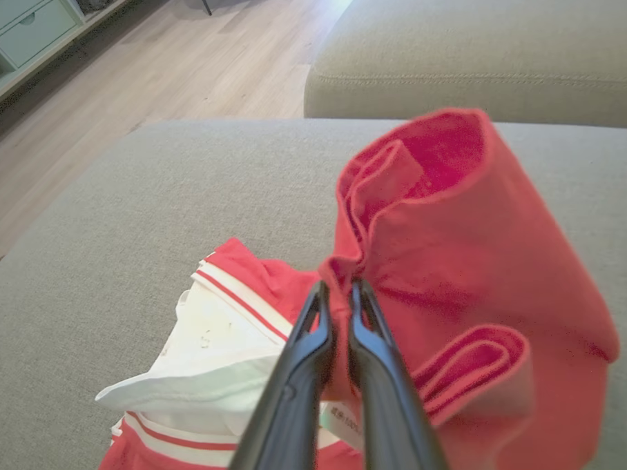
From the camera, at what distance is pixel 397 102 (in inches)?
19.09

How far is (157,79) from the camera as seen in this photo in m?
1.57

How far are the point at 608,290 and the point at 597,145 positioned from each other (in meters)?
0.15

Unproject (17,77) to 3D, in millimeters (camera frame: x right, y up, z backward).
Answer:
(-1365, 727, -1650)

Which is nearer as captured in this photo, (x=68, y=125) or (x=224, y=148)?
(x=224, y=148)

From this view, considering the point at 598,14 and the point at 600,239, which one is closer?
the point at 600,239

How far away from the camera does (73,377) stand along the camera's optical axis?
0.27 metres

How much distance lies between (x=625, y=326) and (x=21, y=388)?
0.44 meters

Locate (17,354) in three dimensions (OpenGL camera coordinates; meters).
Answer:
(-0.268, -0.108, -0.308)

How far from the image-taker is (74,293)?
327 millimetres

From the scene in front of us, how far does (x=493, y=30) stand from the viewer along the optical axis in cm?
44.0

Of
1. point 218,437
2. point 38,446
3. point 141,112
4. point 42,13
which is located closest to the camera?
point 218,437

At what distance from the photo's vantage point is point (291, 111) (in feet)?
3.69

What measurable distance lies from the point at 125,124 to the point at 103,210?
1176 millimetres

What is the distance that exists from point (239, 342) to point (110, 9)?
8.140 feet

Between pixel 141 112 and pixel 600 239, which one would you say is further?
pixel 141 112

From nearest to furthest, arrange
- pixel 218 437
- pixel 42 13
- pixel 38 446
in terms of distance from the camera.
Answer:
pixel 218 437 → pixel 38 446 → pixel 42 13

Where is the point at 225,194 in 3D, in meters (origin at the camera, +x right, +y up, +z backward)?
(-0.087, 0.039, -0.348)

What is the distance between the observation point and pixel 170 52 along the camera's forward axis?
1.72m

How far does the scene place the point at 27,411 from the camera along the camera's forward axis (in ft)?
0.88

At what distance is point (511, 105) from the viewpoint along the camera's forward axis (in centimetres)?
42.0

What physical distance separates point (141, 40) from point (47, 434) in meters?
2.20

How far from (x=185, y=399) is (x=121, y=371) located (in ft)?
0.34
